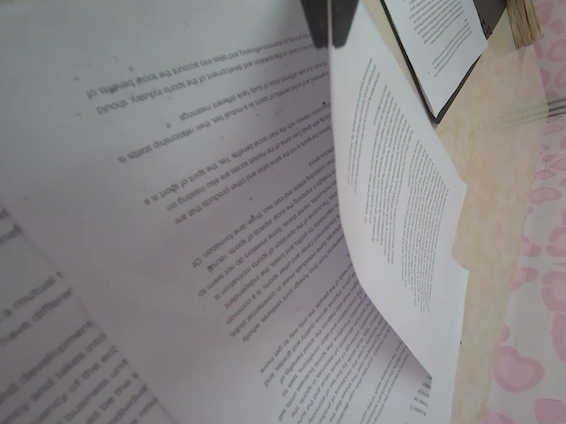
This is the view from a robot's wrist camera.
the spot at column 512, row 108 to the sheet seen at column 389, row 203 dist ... 0.451 metres
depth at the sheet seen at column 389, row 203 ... 0.228 metres
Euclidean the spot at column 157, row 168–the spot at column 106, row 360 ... 0.071 metres
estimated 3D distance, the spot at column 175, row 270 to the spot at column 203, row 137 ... 0.059 metres
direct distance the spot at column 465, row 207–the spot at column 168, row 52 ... 0.326 metres
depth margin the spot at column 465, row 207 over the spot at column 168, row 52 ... 0.172 metres
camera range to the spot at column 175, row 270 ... 0.136 metres
